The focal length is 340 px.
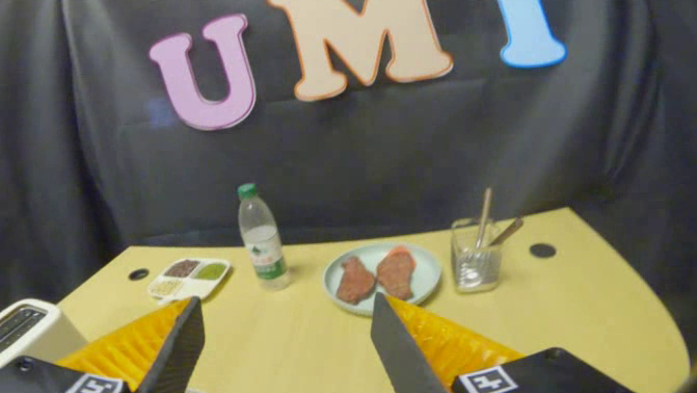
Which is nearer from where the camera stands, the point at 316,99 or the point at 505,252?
the point at 505,252

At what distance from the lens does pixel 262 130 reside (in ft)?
2.48

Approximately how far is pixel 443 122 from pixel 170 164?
69.5 cm

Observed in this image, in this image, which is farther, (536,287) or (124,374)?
(536,287)

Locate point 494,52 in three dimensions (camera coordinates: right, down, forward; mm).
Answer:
(329, -339, 623)

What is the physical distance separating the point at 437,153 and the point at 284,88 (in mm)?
377

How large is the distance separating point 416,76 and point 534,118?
0.29m

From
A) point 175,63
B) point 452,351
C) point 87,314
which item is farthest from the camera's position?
point 175,63

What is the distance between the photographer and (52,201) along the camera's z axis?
0.70 meters

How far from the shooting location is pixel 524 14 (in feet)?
1.88

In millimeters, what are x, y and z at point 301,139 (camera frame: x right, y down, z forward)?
(-104, -146, 754)

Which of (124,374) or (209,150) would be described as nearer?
(124,374)

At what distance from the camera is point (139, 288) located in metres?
0.59

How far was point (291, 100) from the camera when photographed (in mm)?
716

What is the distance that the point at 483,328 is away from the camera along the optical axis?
17.82 inches

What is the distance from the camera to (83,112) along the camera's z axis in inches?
29.31

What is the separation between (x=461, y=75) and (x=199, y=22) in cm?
61.6

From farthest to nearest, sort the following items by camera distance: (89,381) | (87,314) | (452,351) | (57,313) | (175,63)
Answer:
1. (175,63)
2. (87,314)
3. (57,313)
4. (452,351)
5. (89,381)

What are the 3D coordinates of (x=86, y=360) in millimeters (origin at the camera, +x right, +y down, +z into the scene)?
(-80, 64, 73)

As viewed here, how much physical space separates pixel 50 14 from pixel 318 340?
1.24 meters

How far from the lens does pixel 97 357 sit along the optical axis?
7.6cm

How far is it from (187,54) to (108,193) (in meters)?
0.53

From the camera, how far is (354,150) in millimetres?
752
